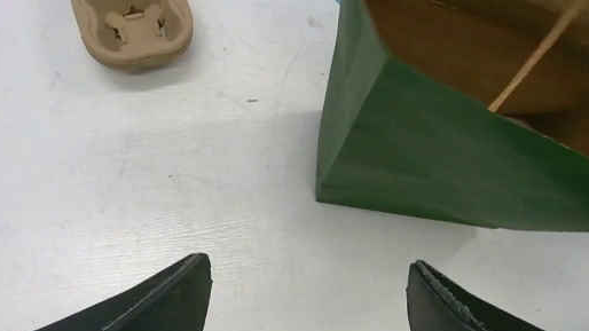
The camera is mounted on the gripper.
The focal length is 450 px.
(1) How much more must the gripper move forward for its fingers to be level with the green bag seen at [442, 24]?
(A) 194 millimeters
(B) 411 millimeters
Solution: A
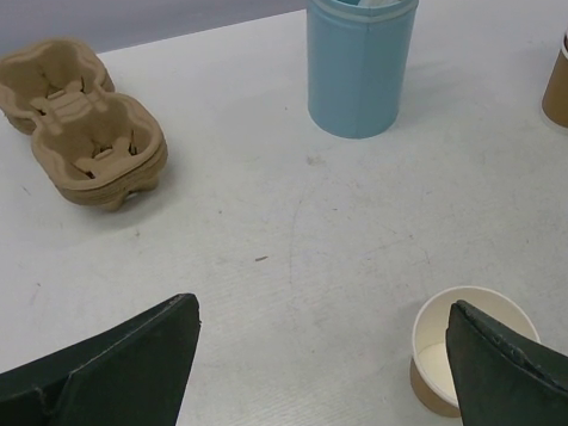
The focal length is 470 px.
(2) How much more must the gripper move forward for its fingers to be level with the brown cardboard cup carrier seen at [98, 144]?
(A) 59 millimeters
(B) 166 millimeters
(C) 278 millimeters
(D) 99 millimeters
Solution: C
